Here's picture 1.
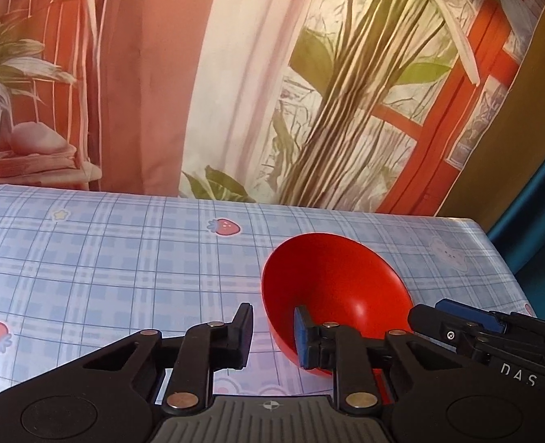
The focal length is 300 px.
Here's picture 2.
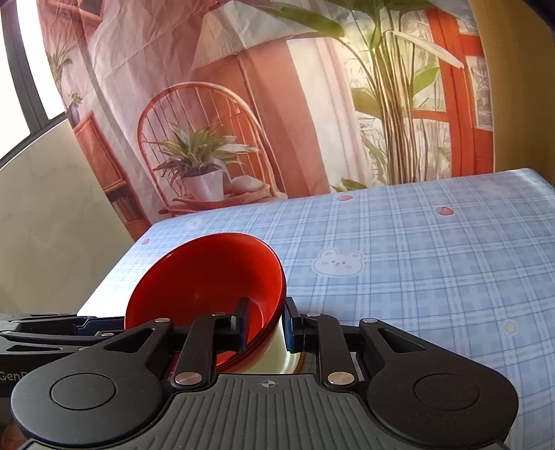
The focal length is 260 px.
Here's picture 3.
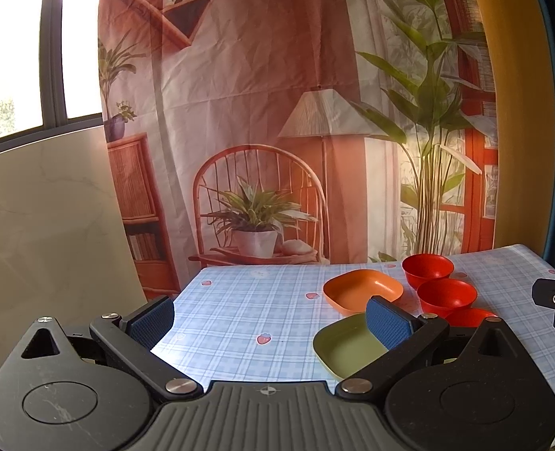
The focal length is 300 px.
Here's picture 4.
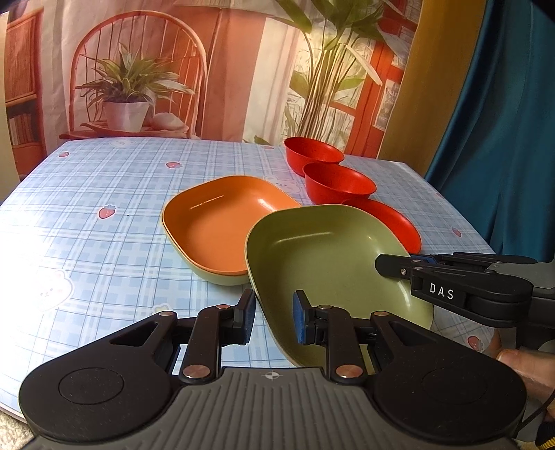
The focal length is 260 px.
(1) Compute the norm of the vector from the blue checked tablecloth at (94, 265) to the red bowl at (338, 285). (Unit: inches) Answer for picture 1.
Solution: 8.0 in
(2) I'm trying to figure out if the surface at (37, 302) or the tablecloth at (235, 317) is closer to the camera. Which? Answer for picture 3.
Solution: the tablecloth at (235, 317)
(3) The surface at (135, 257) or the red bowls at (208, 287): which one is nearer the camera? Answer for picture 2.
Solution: the red bowls at (208, 287)
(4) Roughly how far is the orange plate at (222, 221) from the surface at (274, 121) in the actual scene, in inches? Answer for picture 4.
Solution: 17.5 in
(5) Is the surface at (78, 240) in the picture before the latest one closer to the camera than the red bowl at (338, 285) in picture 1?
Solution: no
